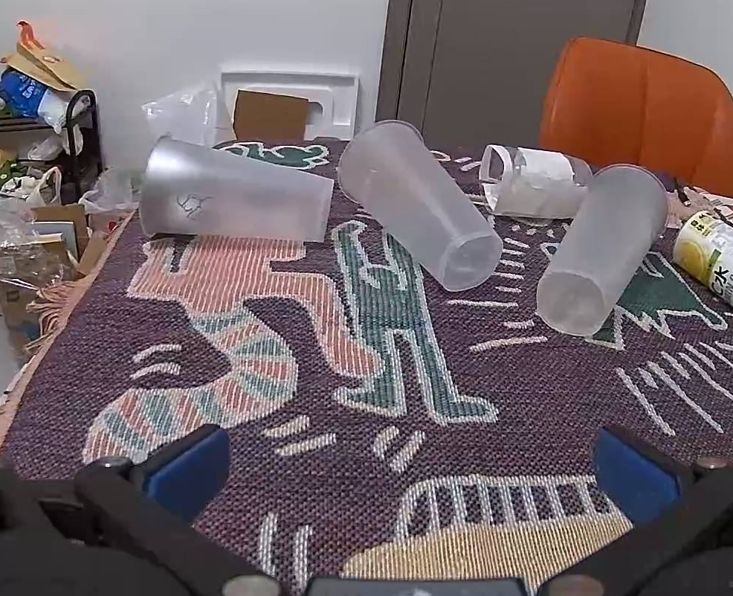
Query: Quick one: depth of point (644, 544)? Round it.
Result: 7 centimeters
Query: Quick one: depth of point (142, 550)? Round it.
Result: 7 centimeters
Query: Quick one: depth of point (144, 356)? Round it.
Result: 32 centimeters
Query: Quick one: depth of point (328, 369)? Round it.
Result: 33 centimeters
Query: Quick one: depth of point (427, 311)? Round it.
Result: 38 centimeters
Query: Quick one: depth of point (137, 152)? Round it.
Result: 178 centimeters
